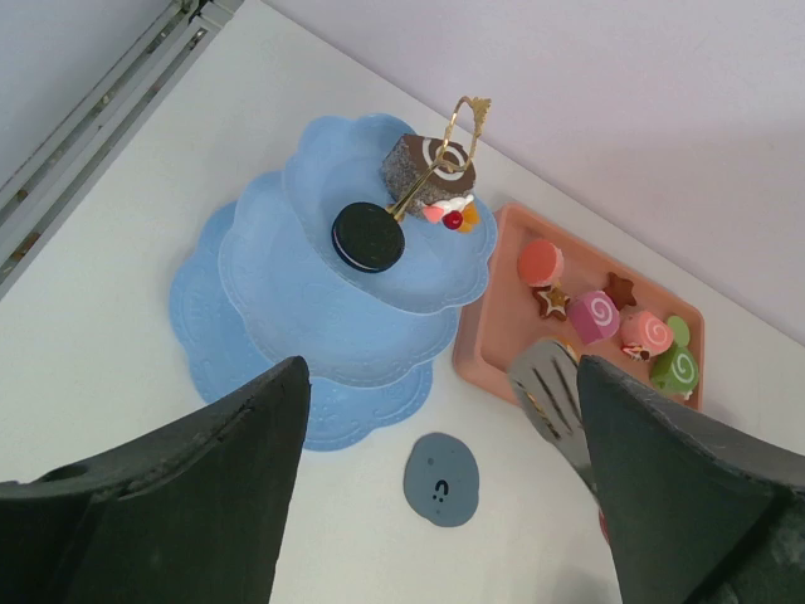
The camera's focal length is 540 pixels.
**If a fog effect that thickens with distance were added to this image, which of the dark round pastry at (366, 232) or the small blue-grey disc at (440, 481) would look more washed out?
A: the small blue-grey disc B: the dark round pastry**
A

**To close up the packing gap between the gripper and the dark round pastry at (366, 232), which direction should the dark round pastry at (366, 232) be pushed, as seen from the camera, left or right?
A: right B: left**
A

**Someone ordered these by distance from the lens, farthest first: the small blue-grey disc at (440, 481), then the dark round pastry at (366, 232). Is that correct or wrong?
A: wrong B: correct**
B

